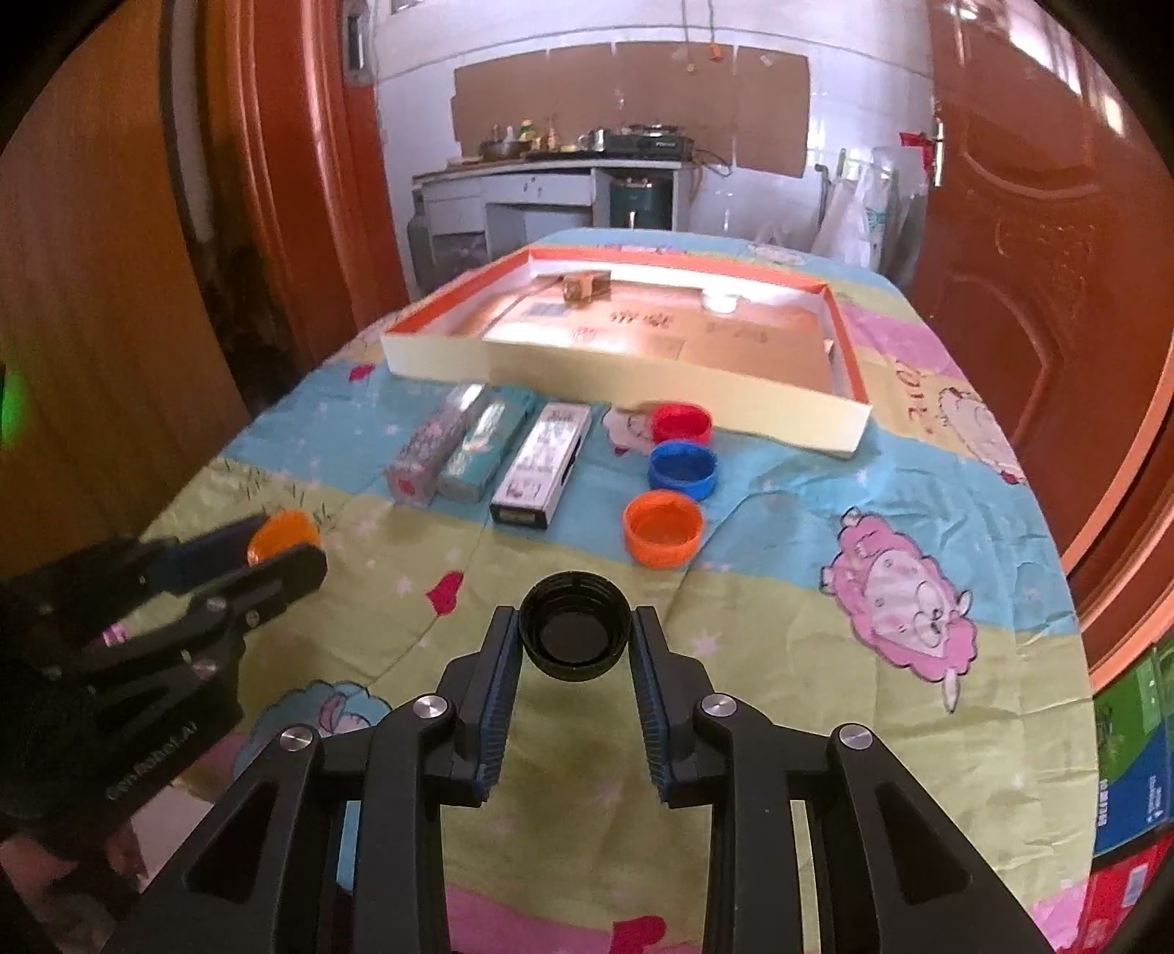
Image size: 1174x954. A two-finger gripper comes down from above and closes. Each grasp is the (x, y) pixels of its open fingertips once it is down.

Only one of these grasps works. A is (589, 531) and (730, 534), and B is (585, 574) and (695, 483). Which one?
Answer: A

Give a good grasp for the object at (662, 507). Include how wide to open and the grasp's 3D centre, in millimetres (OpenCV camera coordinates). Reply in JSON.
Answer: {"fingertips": [[596, 525], [726, 542]], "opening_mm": 52, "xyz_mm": [32, 13, 176]}

